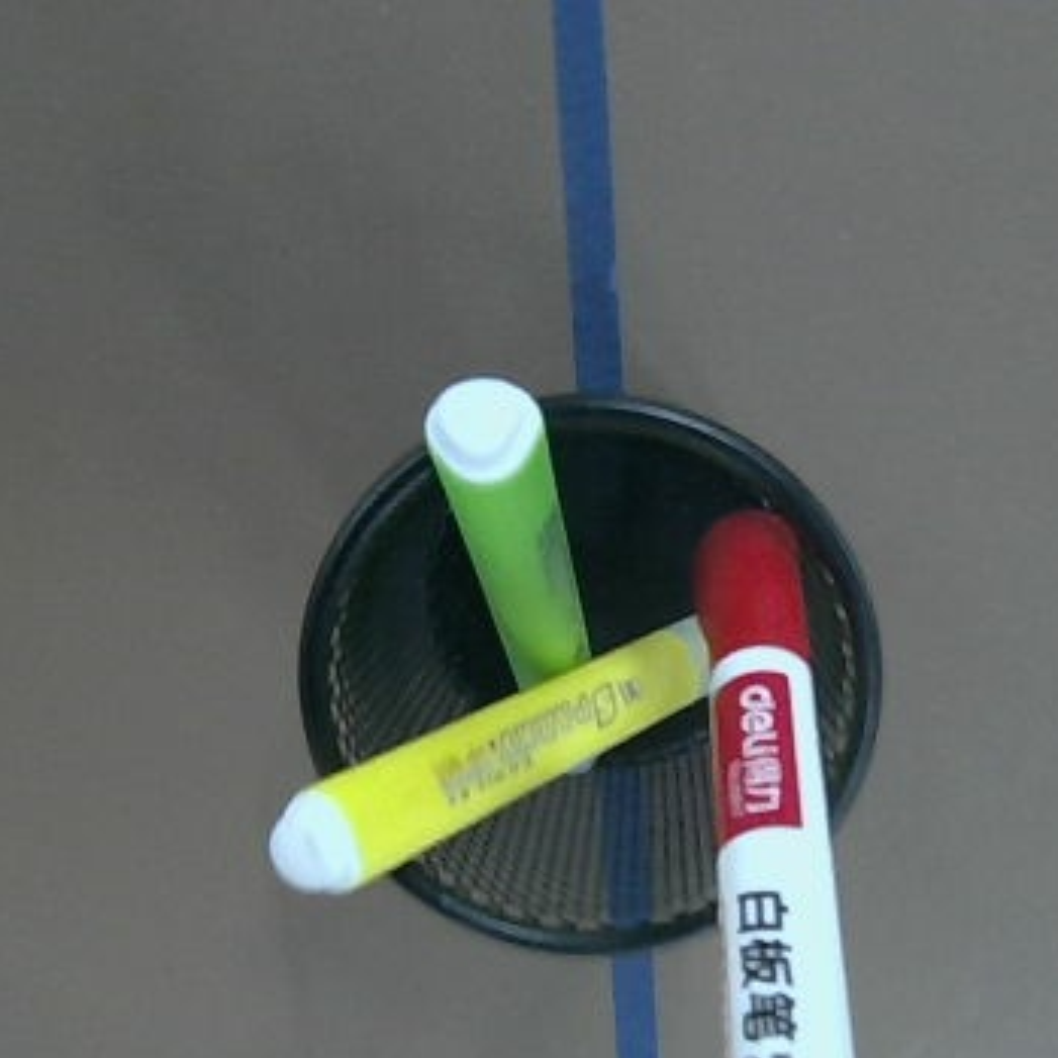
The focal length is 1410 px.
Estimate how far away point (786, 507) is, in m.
0.228
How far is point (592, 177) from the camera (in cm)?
28.7
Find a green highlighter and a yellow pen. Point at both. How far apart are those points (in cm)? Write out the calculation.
Green highlighter: pixel (486, 422), depth ≈ 18.2 cm
Yellow pen: pixel (380, 813), depth ≈ 20.5 cm
Difference across the image ≈ 5.5 cm
Depth difference = 20.5 − 18.2 = 2.3 cm
Straight-line distance = √(difference across the image² + depth difference²) = √(5.5² + 2.3²) = 6.0 cm
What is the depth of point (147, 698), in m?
0.313
